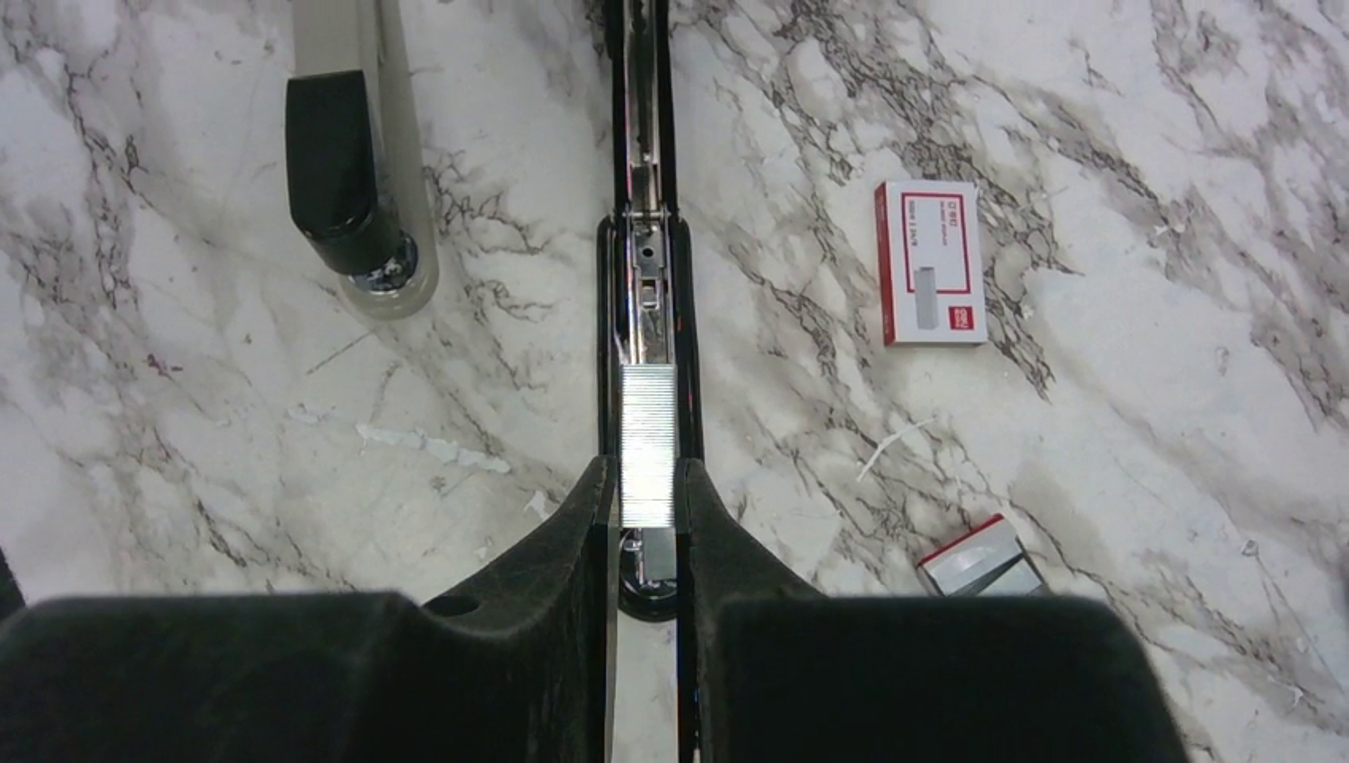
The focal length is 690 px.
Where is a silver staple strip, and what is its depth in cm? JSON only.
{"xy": [648, 377], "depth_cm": 15.8}
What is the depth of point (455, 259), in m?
0.28
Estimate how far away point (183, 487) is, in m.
0.26
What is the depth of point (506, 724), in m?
0.06
